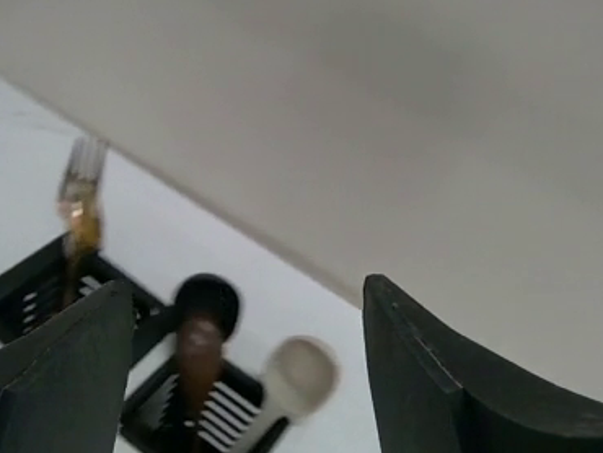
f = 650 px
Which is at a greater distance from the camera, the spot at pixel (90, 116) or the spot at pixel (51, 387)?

spot at pixel (90, 116)

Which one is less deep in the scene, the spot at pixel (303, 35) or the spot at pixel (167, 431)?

spot at pixel (167, 431)

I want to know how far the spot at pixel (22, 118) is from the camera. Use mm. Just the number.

699

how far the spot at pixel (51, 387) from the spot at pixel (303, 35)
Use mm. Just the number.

484

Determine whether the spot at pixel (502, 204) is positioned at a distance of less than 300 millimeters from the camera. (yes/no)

no

